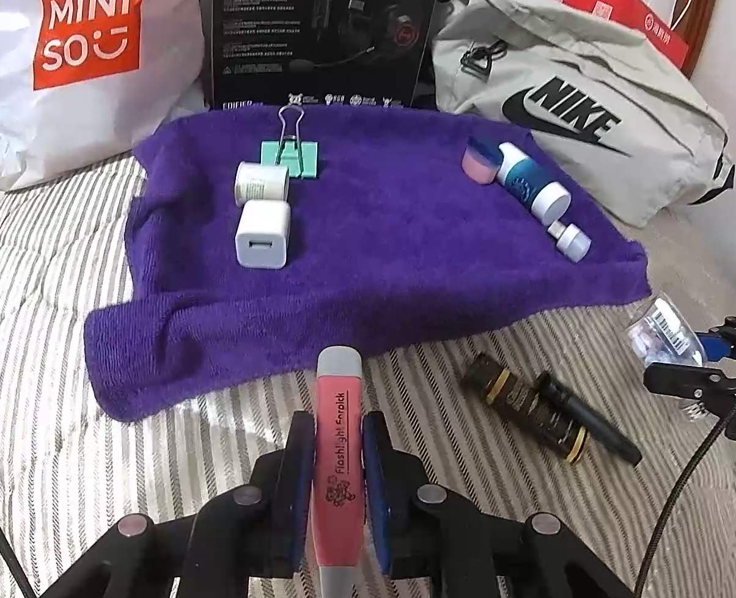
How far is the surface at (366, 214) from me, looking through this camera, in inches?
roughly 10 inches
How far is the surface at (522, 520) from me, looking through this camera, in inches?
roughly 6 inches
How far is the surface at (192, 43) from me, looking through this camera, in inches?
roughly 9 inches
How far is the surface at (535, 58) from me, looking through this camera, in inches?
roughly 12 inches
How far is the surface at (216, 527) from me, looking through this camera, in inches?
roughly 2 inches
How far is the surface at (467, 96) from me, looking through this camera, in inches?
roughly 14 inches
